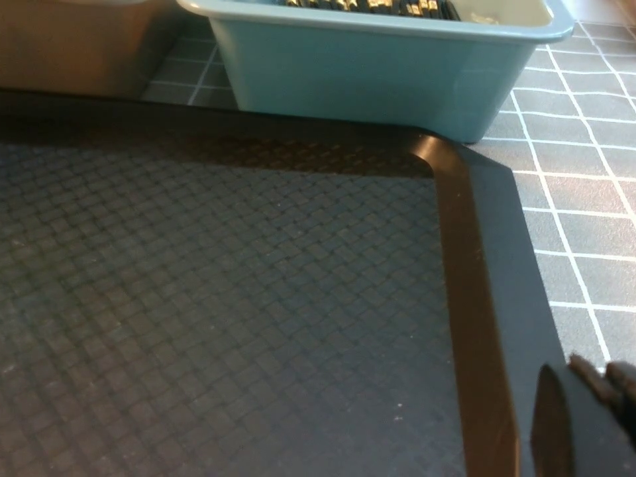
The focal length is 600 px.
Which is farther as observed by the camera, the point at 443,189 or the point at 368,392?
the point at 443,189

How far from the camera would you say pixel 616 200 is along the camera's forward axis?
36.2 cm

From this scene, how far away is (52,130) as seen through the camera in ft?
1.285

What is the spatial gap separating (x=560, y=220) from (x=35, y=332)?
11.02 inches

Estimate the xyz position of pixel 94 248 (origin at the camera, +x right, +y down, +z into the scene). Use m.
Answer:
(-0.112, 0.005, 0.315)

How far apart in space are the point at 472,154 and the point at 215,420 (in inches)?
8.10

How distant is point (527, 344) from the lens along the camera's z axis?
23.5 centimetres

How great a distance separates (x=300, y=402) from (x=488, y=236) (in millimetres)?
120

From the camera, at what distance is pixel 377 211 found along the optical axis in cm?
34.4

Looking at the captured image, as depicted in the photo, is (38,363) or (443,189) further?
(443,189)

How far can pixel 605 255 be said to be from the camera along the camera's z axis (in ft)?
1.062

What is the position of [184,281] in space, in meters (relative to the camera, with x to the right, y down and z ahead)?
(-0.065, 0.021, 0.299)

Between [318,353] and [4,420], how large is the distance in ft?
0.409

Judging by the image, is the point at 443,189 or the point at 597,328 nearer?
the point at 597,328

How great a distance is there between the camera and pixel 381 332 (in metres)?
0.277

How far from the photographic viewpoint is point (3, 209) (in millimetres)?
335

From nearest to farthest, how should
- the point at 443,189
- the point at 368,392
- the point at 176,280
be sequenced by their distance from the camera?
the point at 368,392 → the point at 176,280 → the point at 443,189

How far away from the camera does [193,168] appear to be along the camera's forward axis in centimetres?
36.8

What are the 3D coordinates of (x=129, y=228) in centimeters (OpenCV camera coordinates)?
(-9.9, -0.5, 32.7)

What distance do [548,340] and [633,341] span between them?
0.071 meters

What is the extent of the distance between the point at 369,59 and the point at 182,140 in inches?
5.05

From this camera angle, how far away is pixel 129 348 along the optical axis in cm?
26.8

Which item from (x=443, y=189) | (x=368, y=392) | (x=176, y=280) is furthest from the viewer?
(x=443, y=189)
